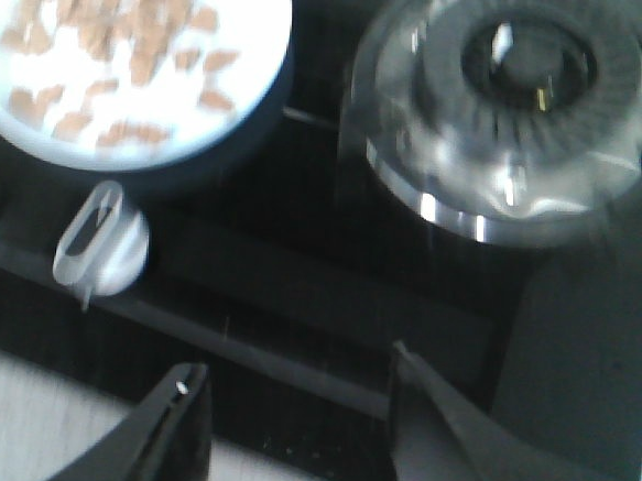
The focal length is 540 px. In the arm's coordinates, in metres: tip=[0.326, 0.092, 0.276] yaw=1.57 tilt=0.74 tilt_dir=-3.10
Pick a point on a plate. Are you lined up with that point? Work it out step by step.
Plate: pixel (253, 26)
Spot straight below the gripper: (313, 439)
Error right in the picture ≈ -0.028 m
Error up in the picture ≈ 0.237 m
Picture right, in the arm's axes = (cos(yaw), sin(yaw)) = (cos(1.57), sin(1.57)) = (0.001, 1.000)
Picture up, in the arm's axes = (-sin(yaw), cos(yaw)) = (-1.000, 0.001)
Move = error right * picture right + error up * picture up = -0.028 * (0.001, 1.000) + 0.237 * (-1.000, 0.001) = (-0.237, -0.028) m
New position = tip + move = (0.326, 0.092) + (-0.237, -0.028) = (0.089, 0.064) m
Length of the move = sqrt((-0.237)^2 + (-0.028)^2) = 0.239 m
Lined up (within 0.02 m)? 0.239 >= 0.02, so no
